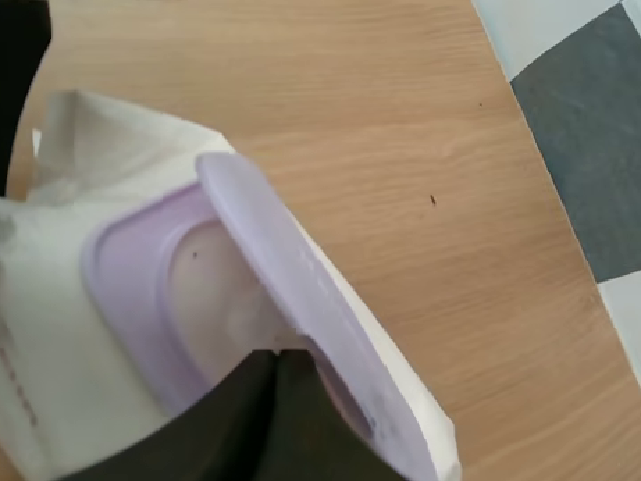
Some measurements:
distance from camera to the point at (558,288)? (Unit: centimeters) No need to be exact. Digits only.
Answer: 33
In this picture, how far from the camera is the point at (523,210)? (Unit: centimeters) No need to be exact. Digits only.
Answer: 34
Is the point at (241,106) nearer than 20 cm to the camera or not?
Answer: No
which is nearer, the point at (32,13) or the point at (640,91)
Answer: point at (32,13)
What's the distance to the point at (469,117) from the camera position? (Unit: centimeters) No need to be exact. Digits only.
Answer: 35
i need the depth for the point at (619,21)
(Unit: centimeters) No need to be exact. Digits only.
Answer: 31
